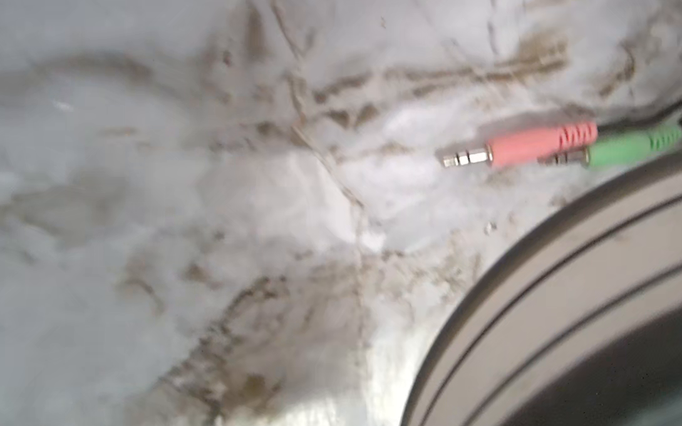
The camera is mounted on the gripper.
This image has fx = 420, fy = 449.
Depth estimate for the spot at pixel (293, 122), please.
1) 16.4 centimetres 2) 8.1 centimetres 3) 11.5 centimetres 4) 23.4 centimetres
3
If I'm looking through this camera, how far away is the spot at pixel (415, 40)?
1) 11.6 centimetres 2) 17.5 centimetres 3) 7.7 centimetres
1
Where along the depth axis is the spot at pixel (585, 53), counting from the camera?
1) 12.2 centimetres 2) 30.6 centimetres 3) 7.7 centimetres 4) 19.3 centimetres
1
